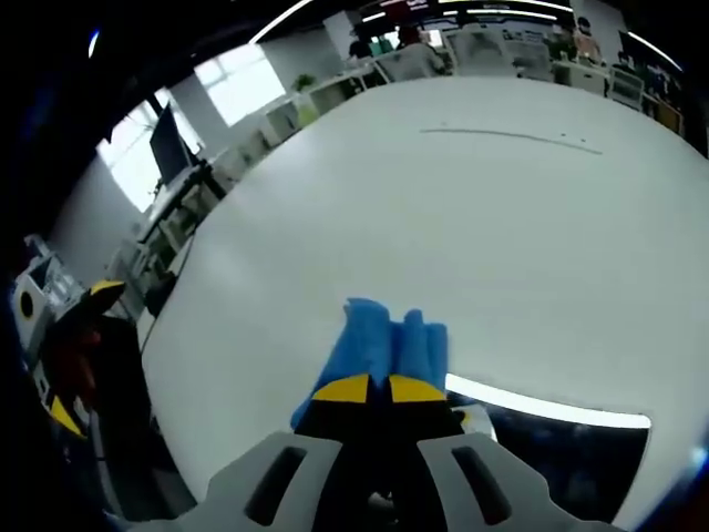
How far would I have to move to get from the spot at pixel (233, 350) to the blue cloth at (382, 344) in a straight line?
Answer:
15.8 cm
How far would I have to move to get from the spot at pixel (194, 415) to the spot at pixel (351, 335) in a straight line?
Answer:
20.4 cm
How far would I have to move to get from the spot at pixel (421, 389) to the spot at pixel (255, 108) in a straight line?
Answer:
525.2 cm
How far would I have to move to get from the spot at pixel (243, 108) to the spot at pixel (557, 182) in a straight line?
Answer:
513.6 cm
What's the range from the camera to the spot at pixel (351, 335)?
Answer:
12.1 cm
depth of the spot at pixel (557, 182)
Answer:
17.2 cm
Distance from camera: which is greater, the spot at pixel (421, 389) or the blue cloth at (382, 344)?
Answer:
The blue cloth at (382, 344)
